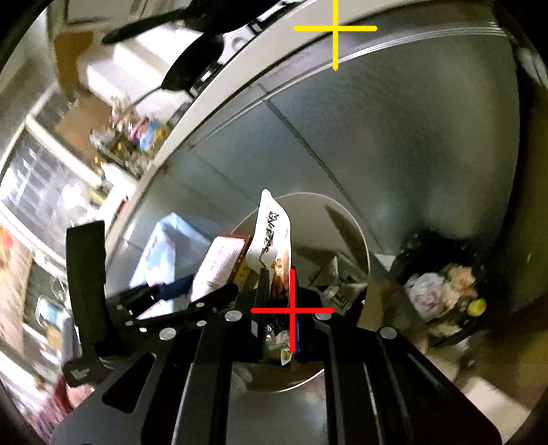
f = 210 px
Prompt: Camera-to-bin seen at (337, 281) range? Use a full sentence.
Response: The z-distance from the camera to the bin seen at (337, 281) is 7.0 inches.

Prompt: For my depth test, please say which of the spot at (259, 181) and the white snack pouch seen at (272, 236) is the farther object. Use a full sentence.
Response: Of the two, the spot at (259, 181) and the white snack pouch seen at (272, 236), the farther is the spot at (259, 181).

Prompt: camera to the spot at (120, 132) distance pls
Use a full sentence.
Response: From the viewpoint of this photo, the spot at (120, 132) is 37.3 inches away.

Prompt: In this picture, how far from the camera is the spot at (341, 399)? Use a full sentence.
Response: The distance from the camera to the spot at (341, 399) is 1.5 inches.

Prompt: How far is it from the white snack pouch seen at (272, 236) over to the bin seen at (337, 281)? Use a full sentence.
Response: Measured in 3D, the distance from the white snack pouch seen at (272, 236) to the bin seen at (337, 281) is 3.0 inches.

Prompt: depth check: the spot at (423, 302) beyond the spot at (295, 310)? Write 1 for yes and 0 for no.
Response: 1

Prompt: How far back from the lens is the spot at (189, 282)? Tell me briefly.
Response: The depth of the spot at (189, 282) is 8.4 inches.

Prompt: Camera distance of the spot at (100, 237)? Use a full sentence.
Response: Relative to the camera, the spot at (100, 237) sits at a depth of 3.5 inches.

